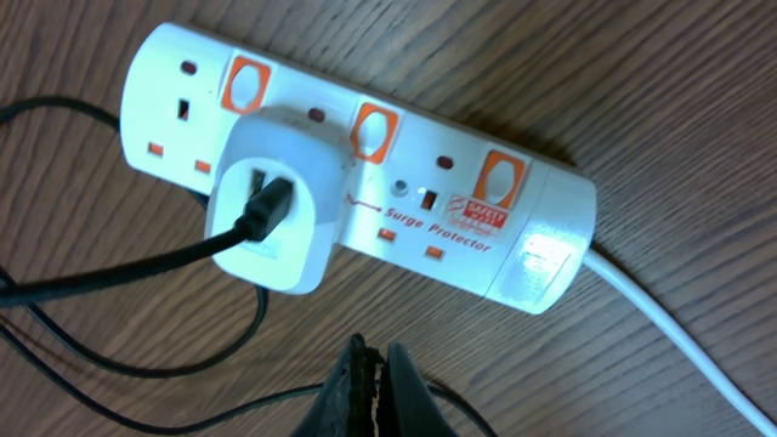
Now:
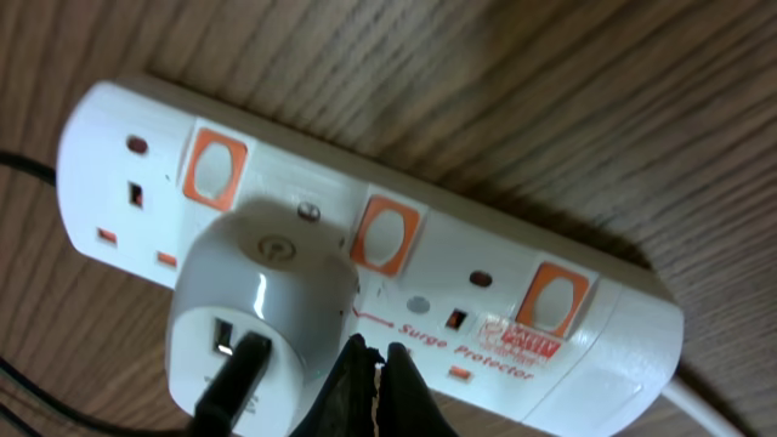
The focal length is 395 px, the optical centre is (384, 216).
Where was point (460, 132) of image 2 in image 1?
[427, 62]
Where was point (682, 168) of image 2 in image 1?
[588, 82]
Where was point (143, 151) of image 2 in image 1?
[193, 72]
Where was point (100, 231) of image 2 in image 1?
[150, 145]
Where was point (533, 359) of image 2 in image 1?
[488, 231]
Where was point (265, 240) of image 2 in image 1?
[287, 118]
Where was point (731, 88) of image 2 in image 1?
[611, 19]
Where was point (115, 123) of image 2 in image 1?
[174, 50]
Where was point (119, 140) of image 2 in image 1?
[175, 64]
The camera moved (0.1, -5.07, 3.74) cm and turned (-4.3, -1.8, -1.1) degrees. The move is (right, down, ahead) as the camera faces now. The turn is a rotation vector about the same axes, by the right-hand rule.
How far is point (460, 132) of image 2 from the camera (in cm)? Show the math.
Same point in image 1: (427, 62)
Lens distortion: small
With the camera's turn undone = (427, 62) rotated by (4.3, 1.8, 1.1) degrees = (445, 27)
Shift in y = 27 - 132 = -105 px
Pixels from centre = 27 - 216 = -189 px
Depth = (focal length * move down - pixels from centre * move ahead) / shift = (395 * (-5.07) - (-189) * 3.74) / (-105) = (-2002.65 - (-706.86)) / (-105) = -1295.79 / (-105) = 12.3 cm
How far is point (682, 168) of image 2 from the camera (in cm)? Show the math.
Same point in image 1: (588, 82)
Lens distortion: small
With the camera's turn undone = (588, 82) rotated by (4.3, 1.8, 1.1) degrees = (613, 50)
Shift in y = 50 - 168 = -118 px
Pixels from centre = 50 - 216 = -166 px
Depth = (focal length * move down - pixels from centre * move ahead) / shift = (395 * (-5.07) - (-166) * 3.74) / (-118) = (-2002.65 - (-620.84)) / (-118) = -1381.81 / (-118) = 11.7 cm
